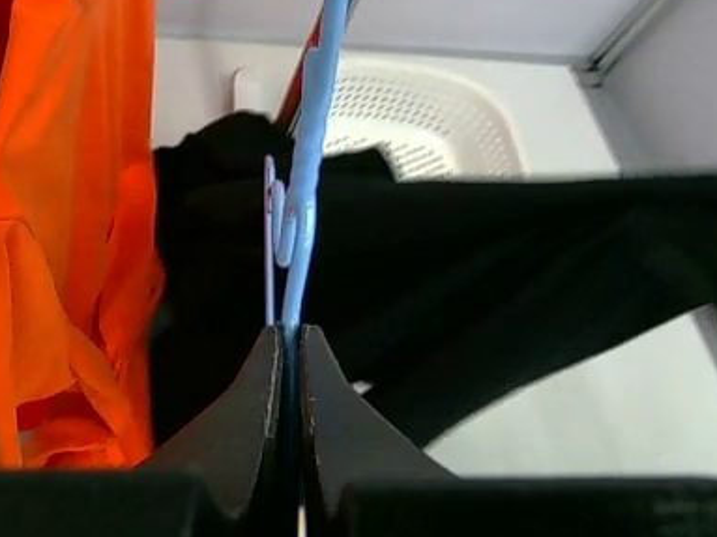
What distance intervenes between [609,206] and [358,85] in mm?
534

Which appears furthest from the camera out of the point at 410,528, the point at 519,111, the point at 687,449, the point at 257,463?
the point at 519,111

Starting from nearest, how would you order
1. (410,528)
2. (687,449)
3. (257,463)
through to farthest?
(410,528)
(257,463)
(687,449)

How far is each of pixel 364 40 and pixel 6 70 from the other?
0.726 metres

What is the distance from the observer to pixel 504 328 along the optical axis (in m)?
0.330

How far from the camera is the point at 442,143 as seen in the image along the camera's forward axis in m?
0.870

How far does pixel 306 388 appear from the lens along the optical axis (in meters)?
0.107

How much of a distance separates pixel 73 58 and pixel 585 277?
0.778 feet

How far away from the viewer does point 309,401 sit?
101mm

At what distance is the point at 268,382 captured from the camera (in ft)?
0.353

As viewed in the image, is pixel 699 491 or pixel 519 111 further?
pixel 519 111

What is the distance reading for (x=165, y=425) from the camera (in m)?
0.546

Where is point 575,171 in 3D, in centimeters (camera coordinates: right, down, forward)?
(27.7, -12.6, 96.0)

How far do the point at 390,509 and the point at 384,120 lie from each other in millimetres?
834

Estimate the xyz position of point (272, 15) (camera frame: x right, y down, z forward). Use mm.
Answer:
(-102, -297, 845)

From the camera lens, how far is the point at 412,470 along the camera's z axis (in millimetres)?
81

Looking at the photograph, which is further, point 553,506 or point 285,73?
point 285,73

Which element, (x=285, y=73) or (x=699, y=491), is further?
(x=285, y=73)

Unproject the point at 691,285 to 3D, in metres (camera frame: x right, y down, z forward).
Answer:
(0.127, 0.006, 0.290)

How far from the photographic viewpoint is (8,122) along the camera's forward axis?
25.7 cm

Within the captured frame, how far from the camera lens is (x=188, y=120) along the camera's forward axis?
767 mm

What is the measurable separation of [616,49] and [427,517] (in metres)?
1.160
